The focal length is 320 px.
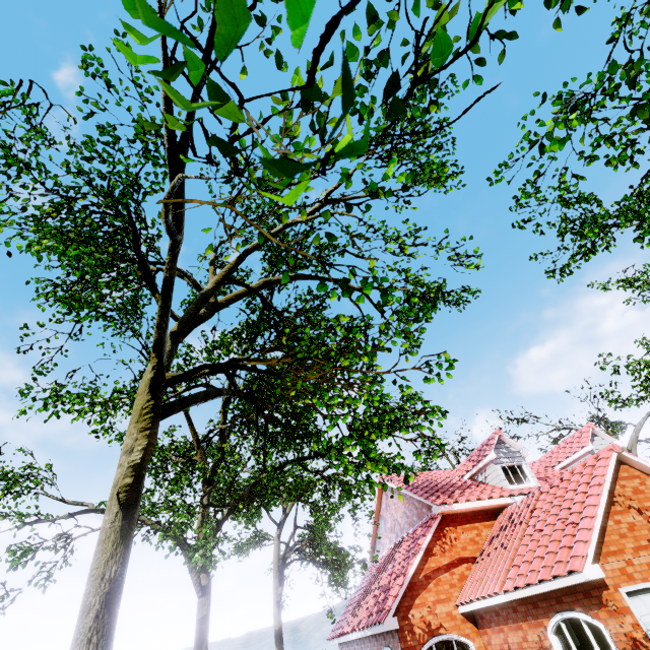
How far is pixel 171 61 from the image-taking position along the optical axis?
4.28m

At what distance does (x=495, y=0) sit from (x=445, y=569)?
15.7 m

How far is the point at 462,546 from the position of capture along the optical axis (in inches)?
509

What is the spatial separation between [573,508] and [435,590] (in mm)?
5980

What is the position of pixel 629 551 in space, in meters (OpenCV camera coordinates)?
(7.48, 5.58, 8.00)

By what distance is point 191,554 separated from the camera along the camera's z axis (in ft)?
31.4

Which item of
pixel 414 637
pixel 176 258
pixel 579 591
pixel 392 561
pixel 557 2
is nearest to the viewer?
pixel 557 2

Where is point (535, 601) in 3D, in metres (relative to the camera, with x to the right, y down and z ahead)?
(5.83, 7.65, 8.98)

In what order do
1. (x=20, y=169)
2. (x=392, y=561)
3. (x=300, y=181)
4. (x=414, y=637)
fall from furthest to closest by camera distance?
(x=392, y=561)
(x=414, y=637)
(x=20, y=169)
(x=300, y=181)

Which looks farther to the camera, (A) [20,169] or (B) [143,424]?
(A) [20,169]

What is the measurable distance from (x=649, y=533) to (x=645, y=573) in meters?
1.17

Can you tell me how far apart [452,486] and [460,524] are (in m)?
2.29

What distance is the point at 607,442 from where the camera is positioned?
17.9 meters

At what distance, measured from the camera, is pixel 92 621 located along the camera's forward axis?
4.22m

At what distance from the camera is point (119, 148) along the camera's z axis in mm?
7340

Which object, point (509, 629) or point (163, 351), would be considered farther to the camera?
point (509, 629)

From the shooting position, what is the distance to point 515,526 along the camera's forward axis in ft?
38.5

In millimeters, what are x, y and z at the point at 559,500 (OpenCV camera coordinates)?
(7378, 5521, 10242)

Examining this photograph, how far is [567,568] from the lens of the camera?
7.59 meters

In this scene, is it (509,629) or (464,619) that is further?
(464,619)

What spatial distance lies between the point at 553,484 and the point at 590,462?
5.76 feet

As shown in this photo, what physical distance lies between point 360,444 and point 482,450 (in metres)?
13.3

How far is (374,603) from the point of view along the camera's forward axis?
12883mm
